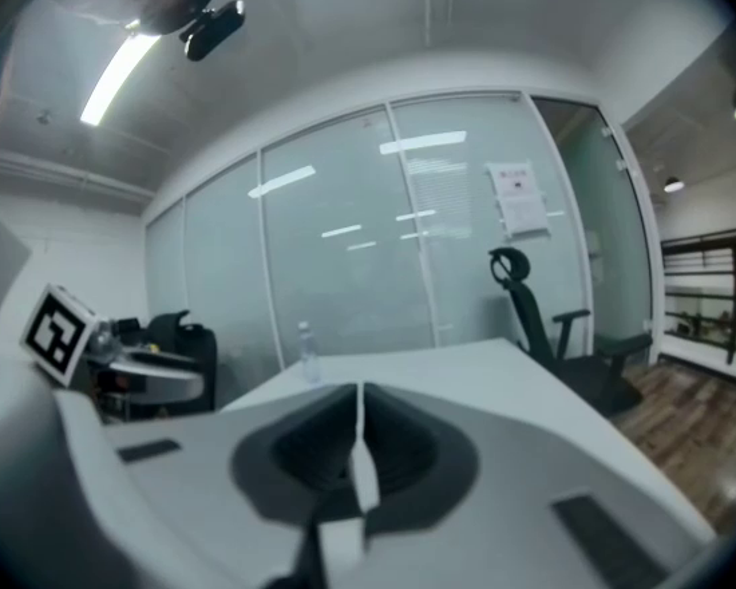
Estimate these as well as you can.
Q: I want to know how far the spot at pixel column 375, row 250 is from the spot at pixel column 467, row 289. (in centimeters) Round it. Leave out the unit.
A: 60
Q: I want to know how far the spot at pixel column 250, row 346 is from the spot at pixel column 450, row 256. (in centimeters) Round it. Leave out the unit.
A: 159
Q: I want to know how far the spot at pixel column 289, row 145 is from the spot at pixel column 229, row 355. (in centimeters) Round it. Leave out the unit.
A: 184
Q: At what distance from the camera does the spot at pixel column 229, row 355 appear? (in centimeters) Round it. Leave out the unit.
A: 150
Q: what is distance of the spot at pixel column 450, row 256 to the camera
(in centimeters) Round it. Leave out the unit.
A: 112
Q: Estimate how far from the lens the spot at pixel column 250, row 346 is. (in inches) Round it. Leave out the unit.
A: 56
